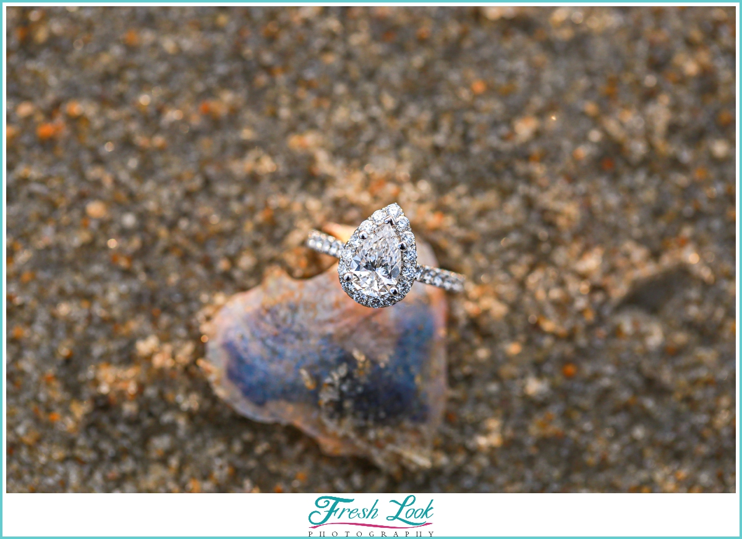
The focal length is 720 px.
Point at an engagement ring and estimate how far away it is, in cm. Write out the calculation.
Pixel: (382, 260)
Opposite edges: (308, 237), (462, 285)
Span in pixels = sqrt((462 - 308)**2 + (285 - 237)**2) = 161 px
Real span ~ 1.9 cm
Depth = focal length * real span / span in pixels = 720 * 1.9 / 161 = 8.5 cm
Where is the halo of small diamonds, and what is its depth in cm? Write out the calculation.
Pixel: (386, 235)
Opposite edges: (370, 307), (394, 203)
Span in pixels = sqrt((394 - 370)**2 + (307 - 203)**2) = 107 px
Real span ~ 1.3 cm
Depth = focal length * real span / span in pixels = 720 * 1.3 / 107 = 8.7 cm
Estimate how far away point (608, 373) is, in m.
0.10
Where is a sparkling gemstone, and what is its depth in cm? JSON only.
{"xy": [377, 263], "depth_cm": 8.5}
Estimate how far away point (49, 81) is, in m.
0.10
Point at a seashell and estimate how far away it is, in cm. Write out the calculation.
Pixel: (336, 363)
Opposite edges: (207, 327), (443, 394)
Span in pixels = sqrt((443 - 207)**2 + (394 - 327)**2) = 245 px
Real span ~ 3.3 cm
Depth = focal length * real span / span in pixels = 720 * 3.3 / 245 = 9.7 cm
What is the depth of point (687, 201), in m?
0.10
